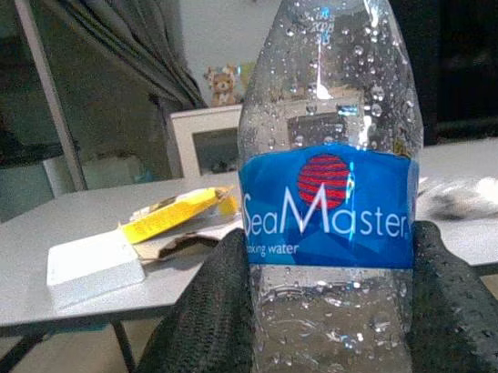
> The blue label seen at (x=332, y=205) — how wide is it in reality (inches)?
Approx. 1.0 in
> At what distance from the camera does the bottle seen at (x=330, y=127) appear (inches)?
Approx. 3.3 in
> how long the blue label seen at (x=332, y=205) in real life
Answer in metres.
Approx. 0.040 m
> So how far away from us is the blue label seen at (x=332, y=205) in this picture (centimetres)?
Approx. 7.8 cm
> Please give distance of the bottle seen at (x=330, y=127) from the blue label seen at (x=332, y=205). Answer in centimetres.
Approx. 1.8 cm
